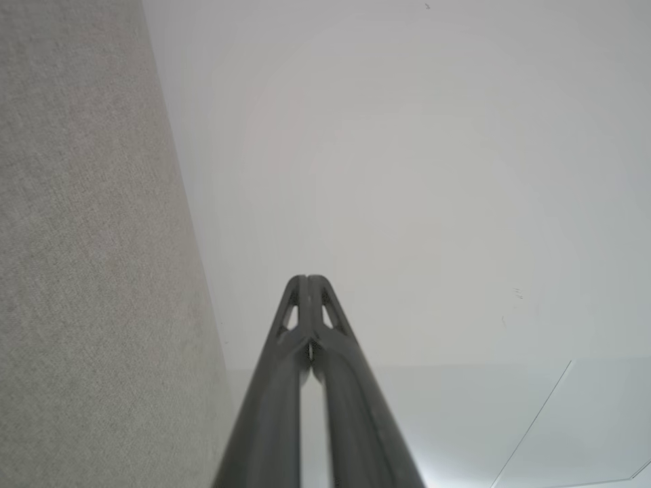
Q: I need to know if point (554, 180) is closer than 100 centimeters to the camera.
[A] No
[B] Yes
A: B
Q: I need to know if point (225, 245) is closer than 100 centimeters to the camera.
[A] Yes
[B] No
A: A
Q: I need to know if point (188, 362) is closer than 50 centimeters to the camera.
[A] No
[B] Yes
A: B
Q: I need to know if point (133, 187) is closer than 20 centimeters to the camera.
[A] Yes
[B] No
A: B
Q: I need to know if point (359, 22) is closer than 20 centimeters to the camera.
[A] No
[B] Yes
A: A
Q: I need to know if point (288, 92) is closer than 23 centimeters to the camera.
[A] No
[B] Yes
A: A
